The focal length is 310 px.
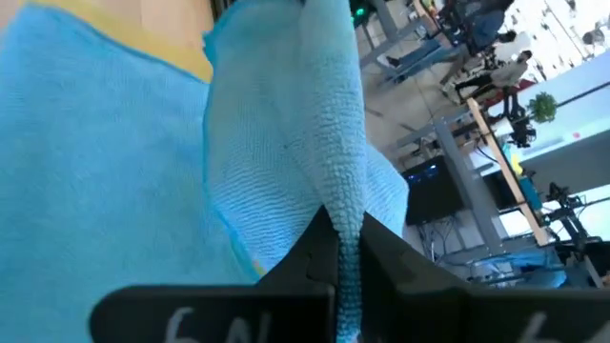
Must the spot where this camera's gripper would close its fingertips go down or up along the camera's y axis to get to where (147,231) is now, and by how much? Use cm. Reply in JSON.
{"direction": "down", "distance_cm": 2.5}

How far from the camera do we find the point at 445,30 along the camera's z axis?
294.6cm

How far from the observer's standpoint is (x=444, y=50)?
327.7 centimetres

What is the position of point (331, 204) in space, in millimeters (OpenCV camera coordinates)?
(8, 10, 92)

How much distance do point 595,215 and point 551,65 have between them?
1.763 meters

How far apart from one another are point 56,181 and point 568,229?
363.2 centimetres

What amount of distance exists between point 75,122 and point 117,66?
72 mm

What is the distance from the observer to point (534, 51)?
3.649 m

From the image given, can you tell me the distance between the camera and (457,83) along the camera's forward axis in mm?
4088

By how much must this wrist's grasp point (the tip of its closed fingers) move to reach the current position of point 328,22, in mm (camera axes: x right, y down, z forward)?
(-2, -75, 7)

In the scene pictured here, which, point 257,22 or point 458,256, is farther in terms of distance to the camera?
point 458,256

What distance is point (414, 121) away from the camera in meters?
3.771

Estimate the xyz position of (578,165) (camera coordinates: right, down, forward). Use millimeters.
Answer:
(2925, -65, 3272)

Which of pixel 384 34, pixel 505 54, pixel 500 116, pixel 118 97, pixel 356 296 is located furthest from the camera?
pixel 505 54

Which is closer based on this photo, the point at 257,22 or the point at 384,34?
the point at 257,22

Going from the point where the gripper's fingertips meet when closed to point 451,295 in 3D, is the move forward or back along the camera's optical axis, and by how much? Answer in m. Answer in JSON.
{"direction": "back", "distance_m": 0.074}

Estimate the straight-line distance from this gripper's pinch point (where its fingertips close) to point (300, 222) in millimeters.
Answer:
17

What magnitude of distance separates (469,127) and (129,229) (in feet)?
9.953

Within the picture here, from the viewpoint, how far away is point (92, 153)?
0.733ft

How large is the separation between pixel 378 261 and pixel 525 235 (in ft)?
10.271

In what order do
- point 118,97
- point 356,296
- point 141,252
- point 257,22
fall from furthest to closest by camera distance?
point 118,97, point 141,252, point 257,22, point 356,296

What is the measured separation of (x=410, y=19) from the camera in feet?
9.750

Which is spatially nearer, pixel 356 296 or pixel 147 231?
pixel 356 296

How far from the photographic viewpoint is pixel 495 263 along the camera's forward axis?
2.982 metres

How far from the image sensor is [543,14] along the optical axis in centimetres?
357.2

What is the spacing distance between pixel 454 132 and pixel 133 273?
3.026 meters

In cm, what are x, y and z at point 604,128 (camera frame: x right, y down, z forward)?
(311.0, -45.0, 317.3)
